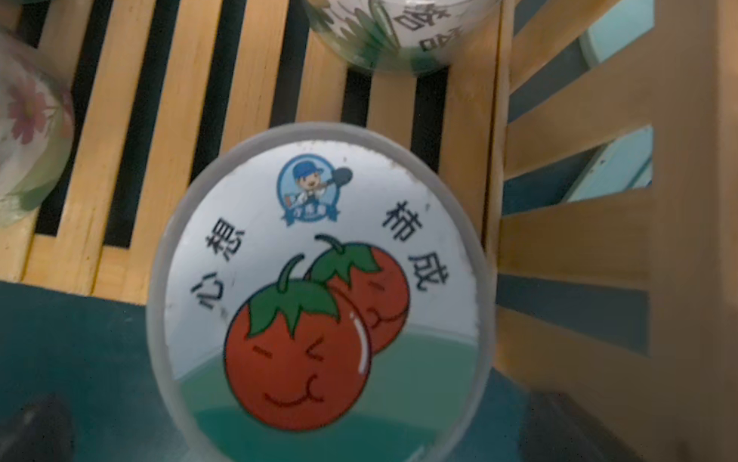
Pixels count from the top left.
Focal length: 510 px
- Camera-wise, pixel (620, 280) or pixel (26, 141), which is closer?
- Pixel (620, 280).
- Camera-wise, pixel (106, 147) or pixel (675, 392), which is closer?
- Pixel (675, 392).
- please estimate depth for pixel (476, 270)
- Approximately 12 centimetres.
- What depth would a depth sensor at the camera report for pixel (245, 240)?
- Approximately 12 centimetres.
